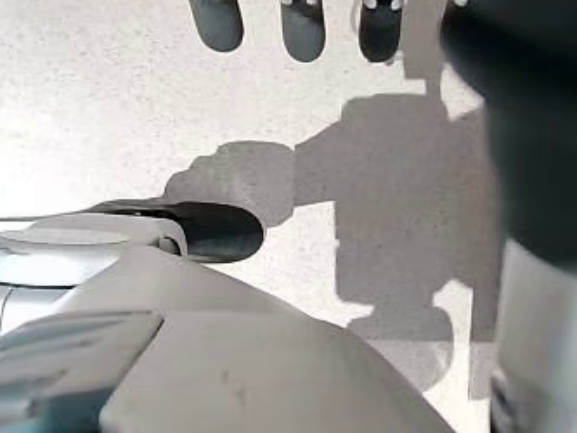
How far off is the surface at column 90, row 49 from whoever took this picture? Reply in plain English. -> Its depth is about 65.5 centimetres.
Need depth of the surface at column 246, row 196 from the camera. Reply in plain English. -> It's 70.3 centimetres away.
Report the depth value at the surface at column 288, row 253. Reply in plain English. -> It's 72.0 centimetres away.
What's the camera depth reading for the surface at column 439, row 167? Reply in plain English. -> Around 74.2 centimetres.
Not the pixel distance, the real one: how far is the surface at column 406, row 179 from the surface at column 246, row 196? Reply in plain English. -> Around 22.4 centimetres, point to point.
